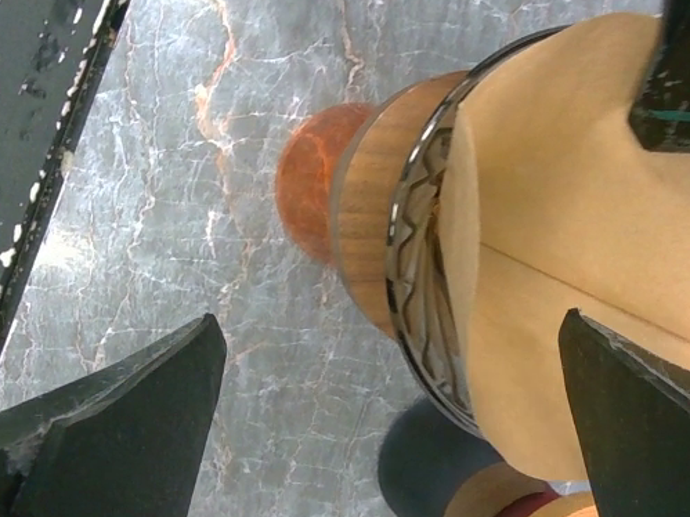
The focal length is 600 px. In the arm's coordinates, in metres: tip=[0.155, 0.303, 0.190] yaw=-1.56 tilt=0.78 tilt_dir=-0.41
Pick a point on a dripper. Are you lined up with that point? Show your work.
Dripper: pixel (416, 266)
Where the gripper would land, going straight down: (390, 327)
Gap right in the image ≈ 0.004 m
Gap up in the image ≈ 0.016 m
Image right, in the arm's axes = (cos(yaw), sin(yaw)) = (cos(-1.56), sin(-1.56)) = (0.011, -1.000)
Image up, in the arm's axes = (-sin(yaw), cos(yaw)) = (1.000, 0.011)
Move = gap right · image right + gap up · image up = 0.004 · (0.011, -1.000) + 0.016 · (1.000, 0.011) = (0.016, -0.004) m
Goal = tip + move = (0.155, 0.303) + (0.016, -0.004) = (0.171, 0.299) m
Distance to move = √(0.016² + (-0.004)²) = 0.016 m
Lined up (within 0.02 m)? 0.016 < 0.02, so yes
